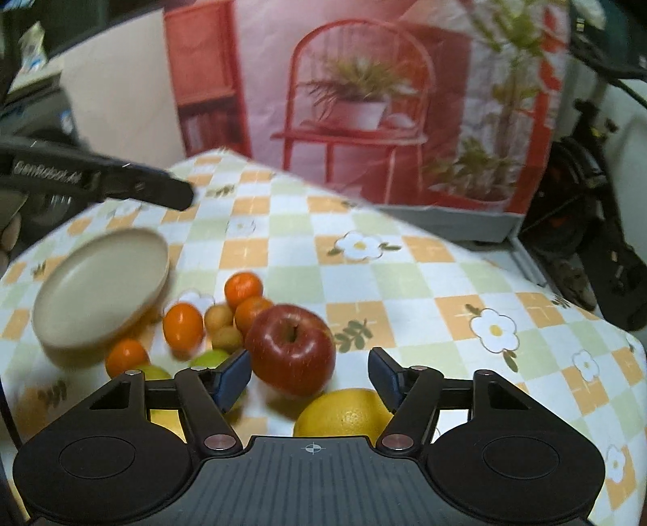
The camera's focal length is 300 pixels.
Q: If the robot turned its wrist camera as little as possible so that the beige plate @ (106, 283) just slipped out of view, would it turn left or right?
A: Right
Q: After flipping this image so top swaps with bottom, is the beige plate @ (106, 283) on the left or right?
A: Left
